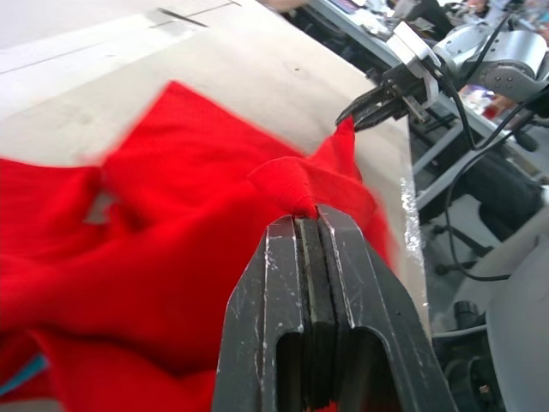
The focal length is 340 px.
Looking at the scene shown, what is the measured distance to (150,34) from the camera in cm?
37.7

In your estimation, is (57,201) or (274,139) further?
(274,139)

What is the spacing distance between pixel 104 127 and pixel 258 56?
291 mm

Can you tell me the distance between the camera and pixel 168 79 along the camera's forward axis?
0.33 m

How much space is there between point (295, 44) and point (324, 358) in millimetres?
607

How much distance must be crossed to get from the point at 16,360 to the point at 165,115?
0.699ft

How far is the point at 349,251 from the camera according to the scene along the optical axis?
2.68 inches

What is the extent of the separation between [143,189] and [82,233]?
1.64 inches

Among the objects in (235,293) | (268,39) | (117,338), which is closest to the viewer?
(235,293)

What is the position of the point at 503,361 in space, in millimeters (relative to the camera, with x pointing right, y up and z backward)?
(173, -119, -254)

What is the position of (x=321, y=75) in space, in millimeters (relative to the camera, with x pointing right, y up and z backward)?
(73, 205, -537)

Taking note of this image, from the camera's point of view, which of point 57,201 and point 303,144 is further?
point 303,144

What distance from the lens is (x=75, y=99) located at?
0.837 ft

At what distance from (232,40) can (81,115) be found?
289 millimetres

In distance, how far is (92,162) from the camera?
223 millimetres

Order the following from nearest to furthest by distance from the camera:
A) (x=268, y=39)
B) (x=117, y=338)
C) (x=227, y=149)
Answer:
(x=117, y=338) < (x=227, y=149) < (x=268, y=39)

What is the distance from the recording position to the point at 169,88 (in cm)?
31.9

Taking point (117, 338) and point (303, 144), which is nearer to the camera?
point (117, 338)

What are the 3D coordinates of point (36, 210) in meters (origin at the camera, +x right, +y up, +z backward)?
(-0.124, -0.003, -0.174)

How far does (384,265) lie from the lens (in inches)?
2.63

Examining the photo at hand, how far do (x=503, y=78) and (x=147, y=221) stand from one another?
395 millimetres

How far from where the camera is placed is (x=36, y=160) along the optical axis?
204 mm

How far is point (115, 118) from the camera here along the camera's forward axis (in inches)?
10.28
